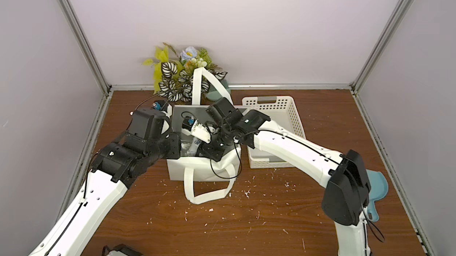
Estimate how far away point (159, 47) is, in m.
1.09
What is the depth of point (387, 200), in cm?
89.0
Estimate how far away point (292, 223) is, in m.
0.85
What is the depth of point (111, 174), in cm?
47.2
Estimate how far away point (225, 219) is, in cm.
85.4
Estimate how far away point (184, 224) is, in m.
0.85
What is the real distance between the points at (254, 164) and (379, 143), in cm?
56.6
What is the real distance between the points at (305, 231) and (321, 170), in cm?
42.6
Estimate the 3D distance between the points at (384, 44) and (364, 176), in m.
0.76
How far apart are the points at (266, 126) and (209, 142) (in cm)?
19.7
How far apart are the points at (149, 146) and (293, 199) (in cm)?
56.8
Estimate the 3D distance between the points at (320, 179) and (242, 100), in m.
0.60
